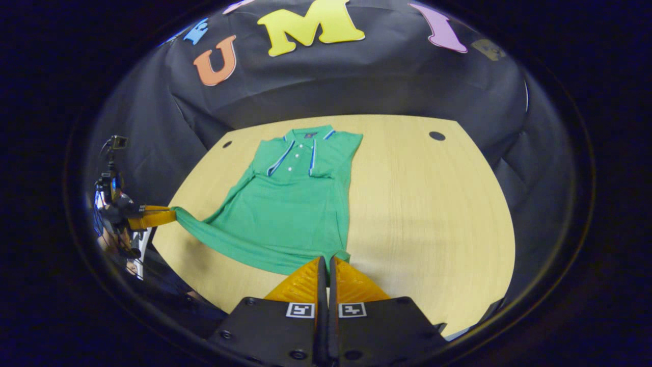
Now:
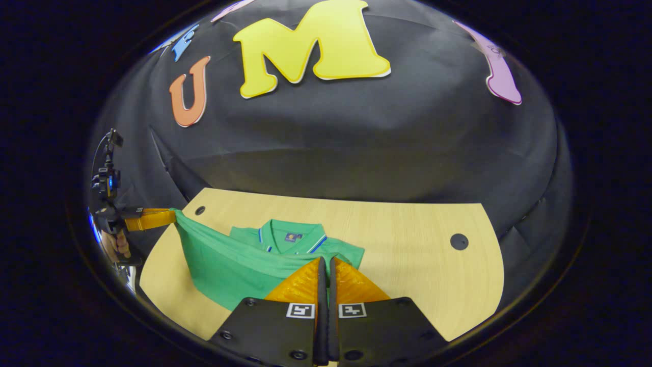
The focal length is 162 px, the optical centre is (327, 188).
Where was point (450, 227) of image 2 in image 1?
[428, 128]
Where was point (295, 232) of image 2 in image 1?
[311, 132]
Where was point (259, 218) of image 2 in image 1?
[282, 132]
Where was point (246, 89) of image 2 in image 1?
[273, 51]
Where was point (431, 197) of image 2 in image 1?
[410, 111]
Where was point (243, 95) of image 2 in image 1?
[271, 54]
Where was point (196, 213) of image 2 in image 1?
[224, 147]
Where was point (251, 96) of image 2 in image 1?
[277, 55]
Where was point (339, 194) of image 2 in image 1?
[342, 111]
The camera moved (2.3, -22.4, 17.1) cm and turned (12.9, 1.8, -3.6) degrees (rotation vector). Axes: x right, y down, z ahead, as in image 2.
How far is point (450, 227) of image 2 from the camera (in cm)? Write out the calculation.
In image 1: (428, 128)
Lens distortion: too large to triangulate
Estimated depth ≈ 32.7 cm
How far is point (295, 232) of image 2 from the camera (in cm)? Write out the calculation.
In image 1: (311, 132)
Lens distortion: too large to triangulate
Estimated depth ≈ 39.5 cm
